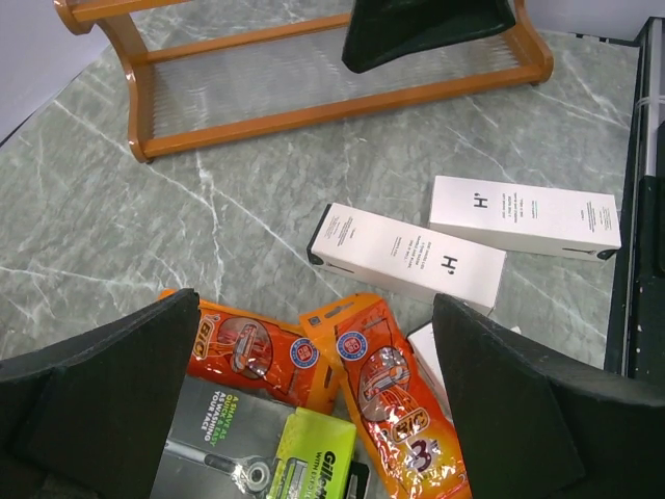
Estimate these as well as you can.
To group a napkin with the white box seen at x=543, y=220, which side of the photo, right or left, should it be placed on?
Right
If a sheet were pulled sideways across the picture so it covered the lime-green-and-black pack before the orange packet seen at x=409, y=439, which side would it come from, right or left?
Left
If the orange packet seen at x=409, y=439 and the lime-green-and-black pack were swept rightward together in the camera's view, which of the lime-green-and-black pack or the orange packet seen at x=409, y=439 would be at the back, liable to be bumped from behind?
The lime-green-and-black pack
Suppose the photo fades out column by column, beginning on the right. Is the white box seen at x=543, y=220 gone before the middle of the picture?
Yes
